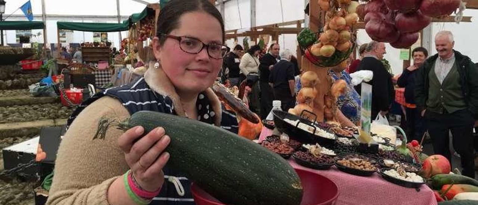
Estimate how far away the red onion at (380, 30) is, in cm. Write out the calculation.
Edge pixels: (364, 27), (399, 34)
True size ~ 19.5 cm
Apparent size = sqrt((399 - 364)**2 + (34 - 27)**2) = 36 px
Focal length ~ 380 px
Depth = focal length * true size / apparent size = 380 * 19.5 / 36 = 205.8 cm
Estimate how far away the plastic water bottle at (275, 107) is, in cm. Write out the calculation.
Edge pixels: (279, 100), (271, 120)
True size ~ 19.8 cm
Apparent size = sqrt((279 - 271)**2 + (120 - 100)**2) = 22 px
Depth = focal length * true size / apparent size = 380 * 19.8 / 22 = 342.0 cm
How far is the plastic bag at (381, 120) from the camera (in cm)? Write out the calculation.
Edge pixels: (372, 122), (389, 124)
True size ~ 19.7 cm
Apparent size = sqrt((389 - 372)**2 + (124 - 122)**2) = 17 px
Depth = focal length * true size / apparent size = 380 * 19.7 / 17 = 440.4 cm
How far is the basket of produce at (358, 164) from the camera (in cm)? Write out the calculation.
Edge pixels: (336, 159), (377, 170)
True size ~ 23.4 cm
Apparent size = sqrt((377 - 336)**2 + (170 - 159)**2) = 42 px
Depth = focal length * true size / apparent size = 380 * 23.4 / 42 = 211.7 cm
